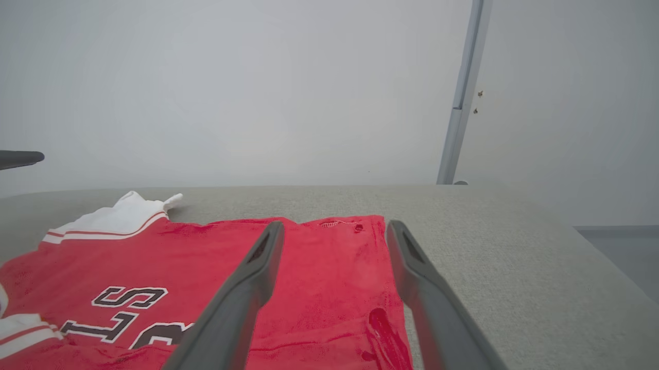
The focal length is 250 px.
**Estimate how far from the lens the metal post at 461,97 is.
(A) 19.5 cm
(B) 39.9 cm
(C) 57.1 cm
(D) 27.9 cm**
C

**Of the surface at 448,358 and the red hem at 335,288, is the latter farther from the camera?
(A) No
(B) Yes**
B

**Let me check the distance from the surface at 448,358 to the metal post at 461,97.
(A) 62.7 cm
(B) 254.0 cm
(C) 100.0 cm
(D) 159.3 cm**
A

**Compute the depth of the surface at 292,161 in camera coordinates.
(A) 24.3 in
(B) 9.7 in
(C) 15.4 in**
A

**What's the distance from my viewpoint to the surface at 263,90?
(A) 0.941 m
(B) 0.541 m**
B

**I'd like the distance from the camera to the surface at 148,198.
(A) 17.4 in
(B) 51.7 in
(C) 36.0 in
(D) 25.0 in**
A

